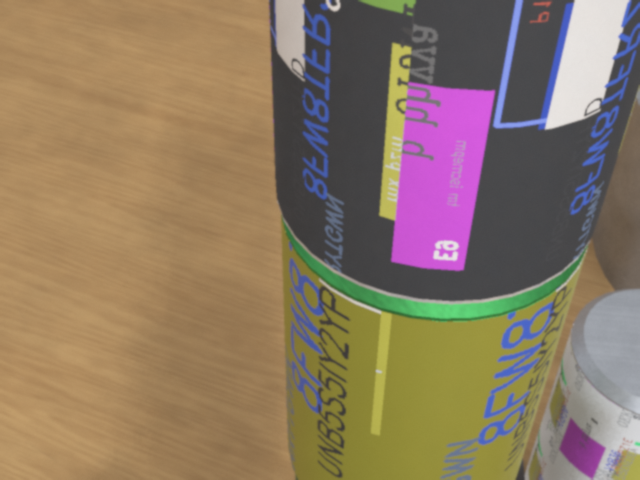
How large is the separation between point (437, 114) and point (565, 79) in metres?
0.02

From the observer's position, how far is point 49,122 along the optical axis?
64.6 cm

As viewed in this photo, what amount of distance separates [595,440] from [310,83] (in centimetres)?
24.9

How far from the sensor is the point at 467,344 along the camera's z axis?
0.20 m

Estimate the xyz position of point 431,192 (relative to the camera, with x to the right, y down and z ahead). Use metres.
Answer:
(0.020, -0.009, 0.161)

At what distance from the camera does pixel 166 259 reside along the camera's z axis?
54.9 cm

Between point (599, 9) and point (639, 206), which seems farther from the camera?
point (639, 206)

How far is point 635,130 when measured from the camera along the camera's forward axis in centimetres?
48.1

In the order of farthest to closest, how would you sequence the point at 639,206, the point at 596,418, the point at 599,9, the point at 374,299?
1. the point at 639,206
2. the point at 596,418
3. the point at 374,299
4. the point at 599,9

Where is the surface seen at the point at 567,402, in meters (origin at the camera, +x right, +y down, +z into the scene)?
(0.100, 0.066, 0.363)

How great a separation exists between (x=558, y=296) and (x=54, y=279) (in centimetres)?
39.9

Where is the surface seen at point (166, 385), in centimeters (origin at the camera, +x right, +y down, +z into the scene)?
(-8.3, 7.9, 48.2)

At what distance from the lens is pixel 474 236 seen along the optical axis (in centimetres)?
16.8

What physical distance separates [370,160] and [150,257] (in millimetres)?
407

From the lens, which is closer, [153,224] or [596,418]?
[596,418]

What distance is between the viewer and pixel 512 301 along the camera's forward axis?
191 mm

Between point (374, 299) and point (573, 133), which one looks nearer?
point (573, 133)

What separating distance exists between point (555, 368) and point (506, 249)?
0.34 m

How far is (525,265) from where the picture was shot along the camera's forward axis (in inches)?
6.96

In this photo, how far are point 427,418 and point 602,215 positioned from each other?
36.3cm

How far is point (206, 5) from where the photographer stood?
30.11 inches

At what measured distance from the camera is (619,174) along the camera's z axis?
1.664ft

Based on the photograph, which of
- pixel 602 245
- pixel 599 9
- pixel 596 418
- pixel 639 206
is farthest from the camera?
pixel 602 245
